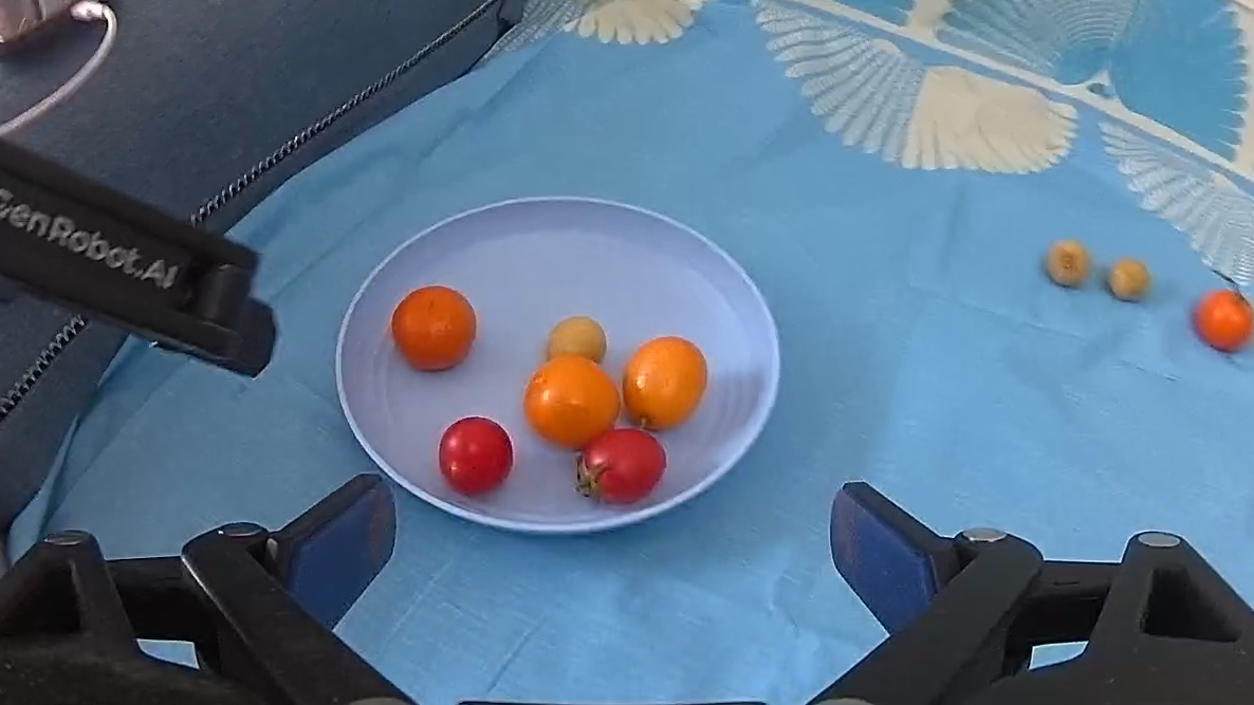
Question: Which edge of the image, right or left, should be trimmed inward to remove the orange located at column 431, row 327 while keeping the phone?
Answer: Right.

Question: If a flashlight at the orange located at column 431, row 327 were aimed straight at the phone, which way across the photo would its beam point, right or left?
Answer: Left.

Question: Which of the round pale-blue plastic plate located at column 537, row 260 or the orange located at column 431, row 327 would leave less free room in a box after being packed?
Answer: The round pale-blue plastic plate.

